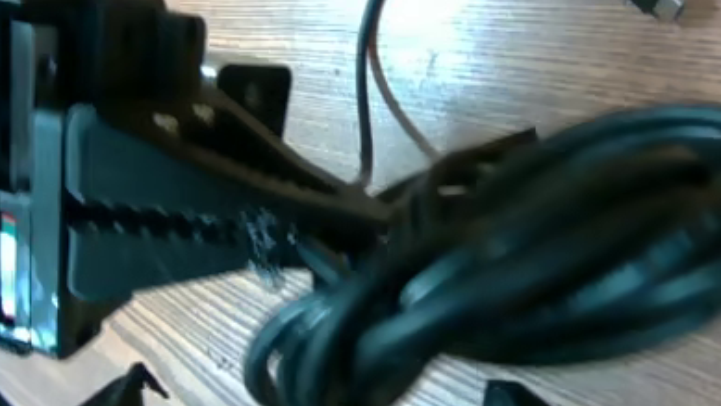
Find the depth of the surface at (119, 67). about 161 mm
Q: distance between the surface at (119, 67) and the surface at (684, 371)? about 230 mm
Need depth of the surface at (4, 369) from the camera. about 650 mm
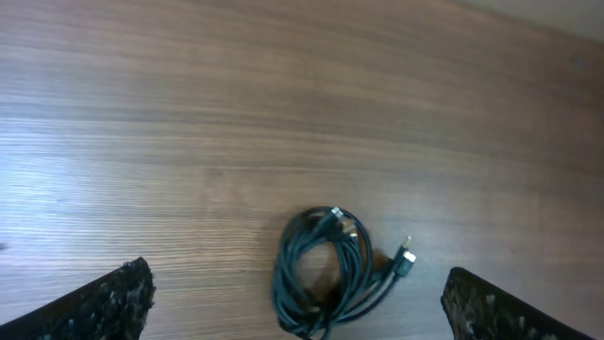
Find the depth of the surface at (113, 161). about 288 mm
Q: distance between the surface at (320, 319) and the surface at (113, 161)? about 252 mm
Need depth of the surface at (507, 125) from the camera. about 455 mm
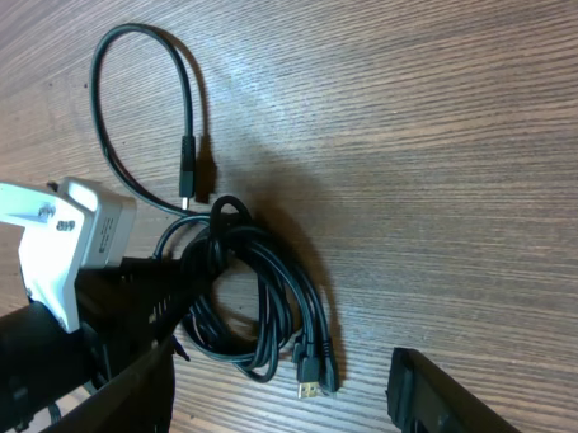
Find the depth of the surface at (13, 187). about 196 mm
Q: distance between the surface at (442, 139) and the surface at (231, 295)? about 188 mm
Need depth of the surface at (520, 151) from the camera. about 194 mm
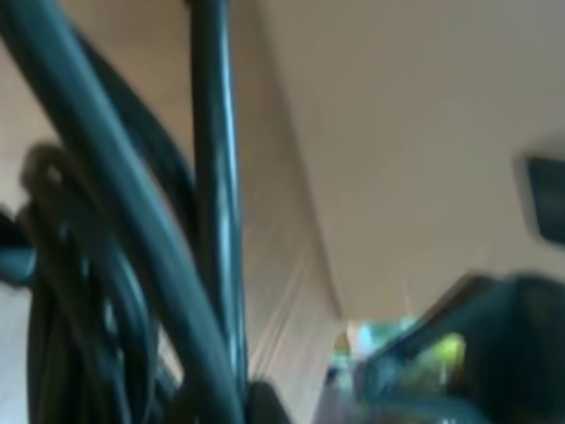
Find the depth of the surface at (474, 377). about 252 mm
Q: distance between the surface at (238, 392) and the surface at (203, 423)? about 7 mm
Need depth of the surface at (203, 423) from the camera. about 79 mm
